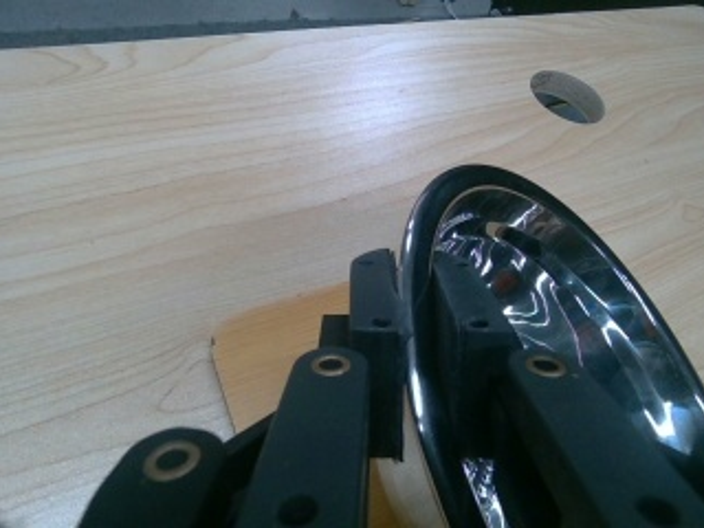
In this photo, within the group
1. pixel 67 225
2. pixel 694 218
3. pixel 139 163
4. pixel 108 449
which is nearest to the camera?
pixel 108 449

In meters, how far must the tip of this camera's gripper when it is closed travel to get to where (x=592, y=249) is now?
0.099

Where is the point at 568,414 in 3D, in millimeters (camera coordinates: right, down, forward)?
(28, 19, 60)

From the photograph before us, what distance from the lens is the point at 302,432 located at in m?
0.059

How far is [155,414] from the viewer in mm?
148

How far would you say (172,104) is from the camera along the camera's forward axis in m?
0.222

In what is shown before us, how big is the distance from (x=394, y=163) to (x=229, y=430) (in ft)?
0.461

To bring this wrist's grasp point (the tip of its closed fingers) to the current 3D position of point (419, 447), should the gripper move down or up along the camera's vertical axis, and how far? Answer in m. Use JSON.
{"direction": "down", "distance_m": 0.023}

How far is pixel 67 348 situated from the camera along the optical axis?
15.4 centimetres

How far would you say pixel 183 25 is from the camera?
1.193 metres

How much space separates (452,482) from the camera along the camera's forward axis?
0.074 m

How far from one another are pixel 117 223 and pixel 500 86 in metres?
0.223

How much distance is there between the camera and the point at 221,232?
0.189m

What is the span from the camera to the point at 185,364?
6.23 inches

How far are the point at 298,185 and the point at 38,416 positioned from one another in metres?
0.125

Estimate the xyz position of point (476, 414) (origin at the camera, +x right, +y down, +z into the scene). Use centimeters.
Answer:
(2.1, 2.5, 7.8)

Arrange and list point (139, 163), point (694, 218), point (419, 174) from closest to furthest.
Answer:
point (139, 163) < point (419, 174) < point (694, 218)

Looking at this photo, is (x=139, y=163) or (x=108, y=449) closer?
(x=108, y=449)

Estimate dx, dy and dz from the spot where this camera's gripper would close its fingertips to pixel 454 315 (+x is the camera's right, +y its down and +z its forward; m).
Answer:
(0.006, 0.001, -0.032)

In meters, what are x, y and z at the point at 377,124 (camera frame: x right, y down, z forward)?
(0.013, -0.071, 0.242)

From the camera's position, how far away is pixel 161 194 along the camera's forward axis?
0.193 metres

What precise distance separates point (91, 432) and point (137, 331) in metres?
0.034

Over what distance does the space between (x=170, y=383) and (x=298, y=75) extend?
0.171 metres

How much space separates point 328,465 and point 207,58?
0.241 metres

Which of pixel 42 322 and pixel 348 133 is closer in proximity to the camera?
pixel 42 322

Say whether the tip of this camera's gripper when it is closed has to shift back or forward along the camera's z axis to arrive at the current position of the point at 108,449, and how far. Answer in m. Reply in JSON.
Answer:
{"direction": "forward", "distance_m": 0.027}

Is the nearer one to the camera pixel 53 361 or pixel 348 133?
pixel 53 361
